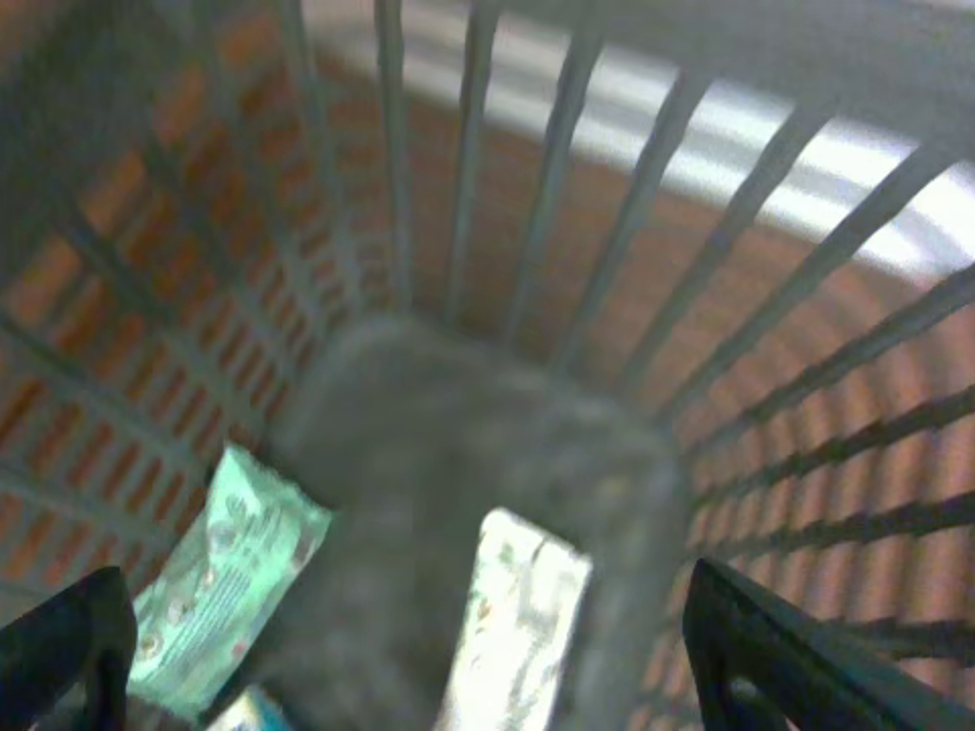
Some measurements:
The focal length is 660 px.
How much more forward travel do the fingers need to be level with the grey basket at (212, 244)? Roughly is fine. 0.19 m.
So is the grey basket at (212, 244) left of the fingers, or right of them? Left.
